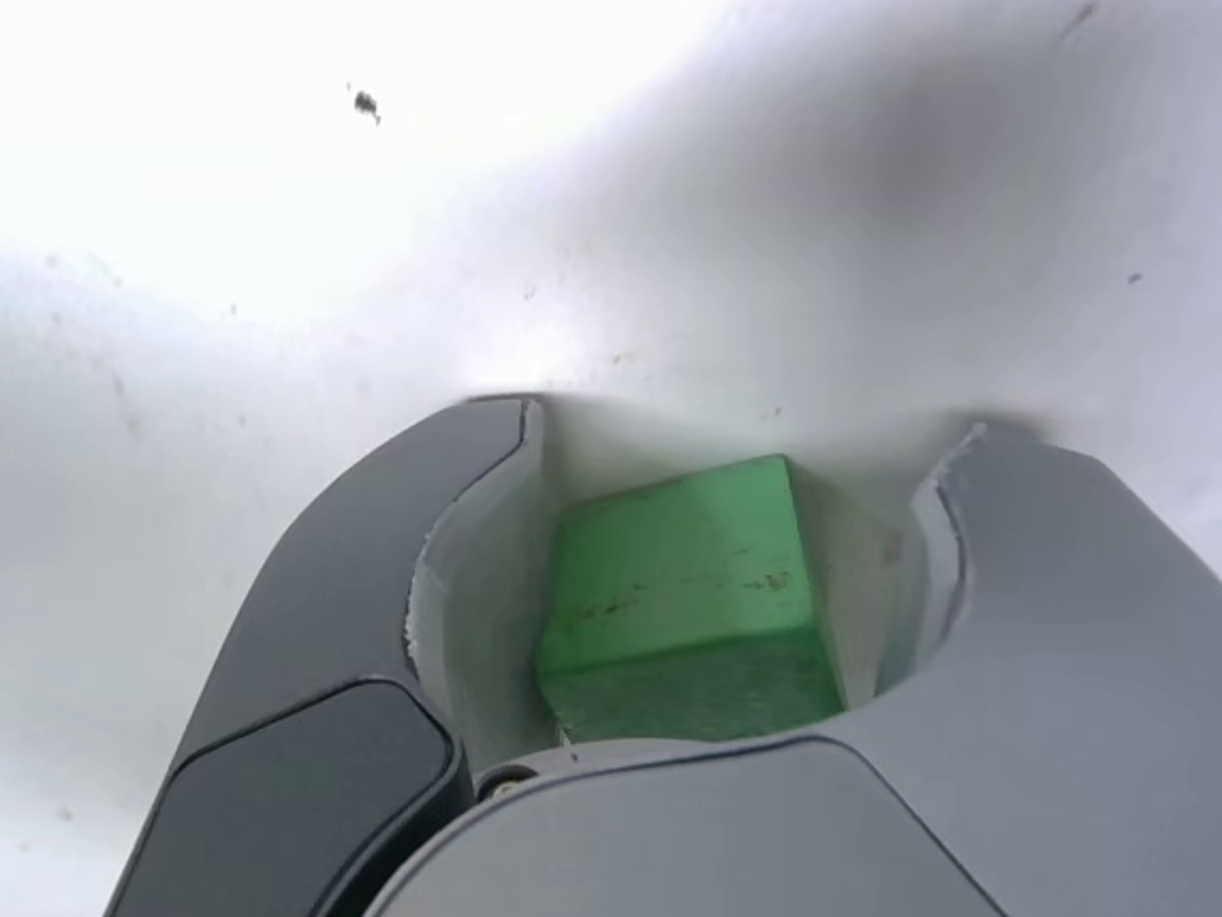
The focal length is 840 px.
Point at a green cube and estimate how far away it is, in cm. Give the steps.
Position in the image: (684, 616)
Opposite edges: (541, 646), (810, 585)
Apparent size = sqrt((810 - 541)^2 + (646 - 585)^2) = 276 px
Real size: about 3.8 cm
Depth = focal length * real size / apparent size = 840 * 3.8 / 276 = 11.6 cm
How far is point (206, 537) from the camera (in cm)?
16.2
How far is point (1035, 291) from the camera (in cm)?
11.6
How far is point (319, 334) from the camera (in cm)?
13.4
